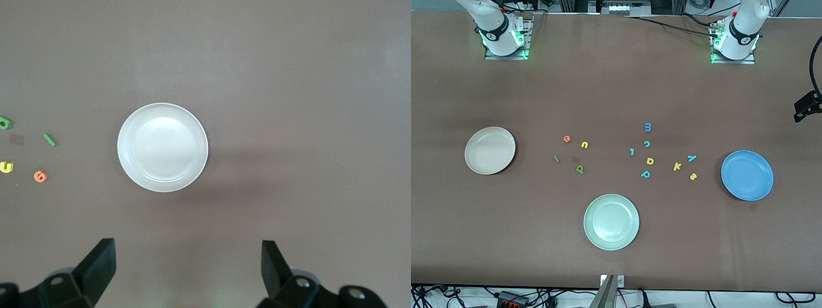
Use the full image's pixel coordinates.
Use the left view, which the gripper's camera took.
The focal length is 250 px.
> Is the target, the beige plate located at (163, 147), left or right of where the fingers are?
With respect to the fingers, the beige plate located at (163, 147) is located on the left.
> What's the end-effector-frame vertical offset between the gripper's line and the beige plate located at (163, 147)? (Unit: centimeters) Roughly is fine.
According to the wrist camera, the beige plate located at (163, 147) sits relative to the claw's center line at 3 cm up.
